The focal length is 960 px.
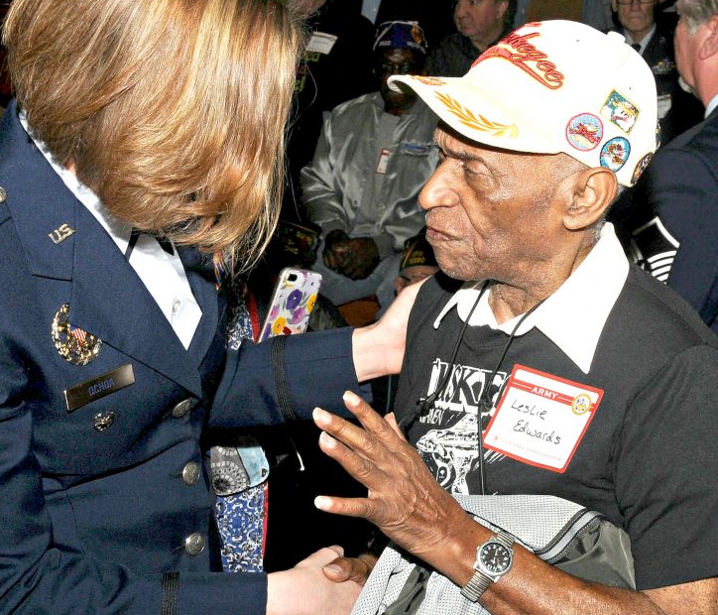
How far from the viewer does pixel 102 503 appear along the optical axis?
58.1 inches

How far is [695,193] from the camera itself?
7.64 ft

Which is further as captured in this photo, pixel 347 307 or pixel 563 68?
pixel 347 307

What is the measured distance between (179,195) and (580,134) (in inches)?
24.5

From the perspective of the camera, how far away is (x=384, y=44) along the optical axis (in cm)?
470

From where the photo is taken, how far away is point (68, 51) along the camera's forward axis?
1.27 meters

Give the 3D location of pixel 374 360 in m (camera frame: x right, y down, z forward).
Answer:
(0.03, 0.11, 1.94)

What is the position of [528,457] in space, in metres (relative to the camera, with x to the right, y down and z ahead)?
(0.26, 0.23, 1.51)

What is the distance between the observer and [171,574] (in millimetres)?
1473

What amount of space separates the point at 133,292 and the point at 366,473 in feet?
1.52

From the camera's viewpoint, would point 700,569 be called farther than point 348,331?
No

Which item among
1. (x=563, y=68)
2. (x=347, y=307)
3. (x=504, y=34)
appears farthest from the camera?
(x=504, y=34)

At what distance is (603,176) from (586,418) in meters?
0.38

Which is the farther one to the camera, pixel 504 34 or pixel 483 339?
pixel 504 34

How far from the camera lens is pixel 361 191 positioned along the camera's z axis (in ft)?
15.6

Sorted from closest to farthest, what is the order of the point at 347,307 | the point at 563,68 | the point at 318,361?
the point at 563,68 < the point at 318,361 < the point at 347,307

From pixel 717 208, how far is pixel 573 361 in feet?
3.31

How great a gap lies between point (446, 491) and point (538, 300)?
38 cm

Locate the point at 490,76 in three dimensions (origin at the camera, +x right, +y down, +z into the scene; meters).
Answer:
(0.21, -0.37, 1.56)

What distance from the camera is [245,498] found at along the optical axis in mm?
2360

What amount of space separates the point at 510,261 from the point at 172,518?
2.30 feet

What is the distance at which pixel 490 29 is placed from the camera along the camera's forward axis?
5.35 meters

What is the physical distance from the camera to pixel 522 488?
1.52 meters
